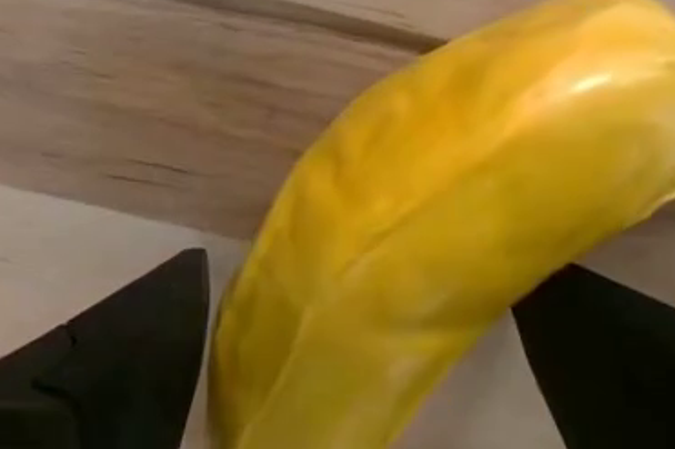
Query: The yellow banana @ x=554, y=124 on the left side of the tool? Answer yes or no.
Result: no
